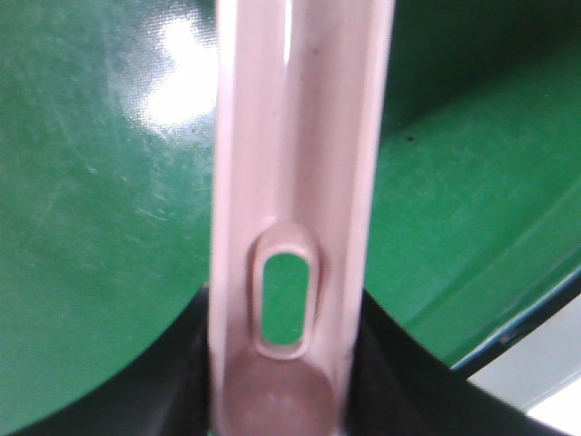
Operator: Find out if the spot at <199, 294> is farther than 0.06 m from the camera
(yes/no)
Robot: yes
Operator: Depth to the spot at <81, 248>, please.
Robot: 0.225 m
Operator: Which one's nearer, the spot at <272, 97> or the spot at <405, 354>?
Robot: the spot at <405, 354>
Operator: Check: the spot at <257, 140> nearer than 0.27 m to camera? (yes/no)
Robot: yes
